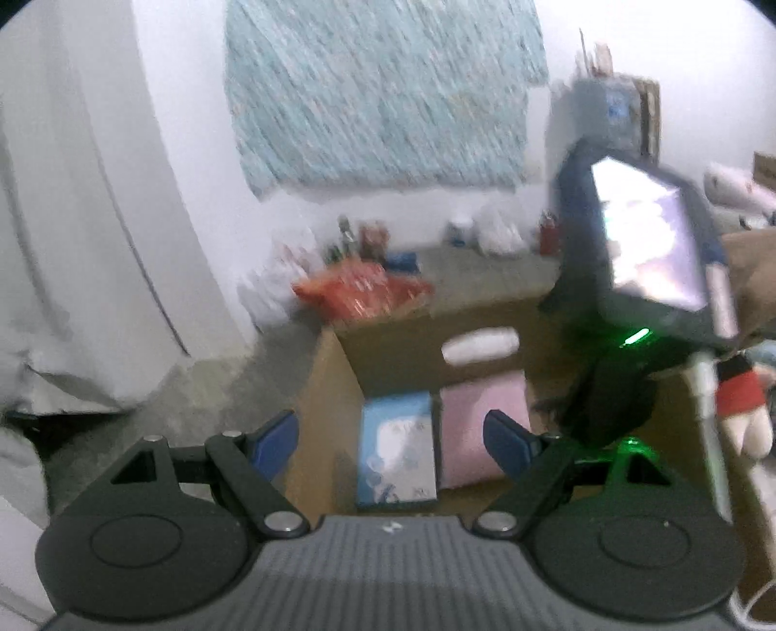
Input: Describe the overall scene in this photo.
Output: A dark two-fingered gripper reaches towards an open cardboard box holding a blue-and-white item and a pink item, while a dark device with a bright screen is blurred on the right. Behind the box, a red plastic bag and other clutter sit near a white wall with a pale blue-green cloth hanging on it. Pale grey-white material covers the left side of the view.
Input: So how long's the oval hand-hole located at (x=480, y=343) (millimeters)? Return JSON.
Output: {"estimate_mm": 79}
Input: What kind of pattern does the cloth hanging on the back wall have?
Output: It has a mottled, speckled pattern in pale blue-green tones.
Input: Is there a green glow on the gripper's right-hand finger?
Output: Yes, there is.
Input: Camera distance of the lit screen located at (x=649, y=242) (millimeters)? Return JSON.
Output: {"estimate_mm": 127}
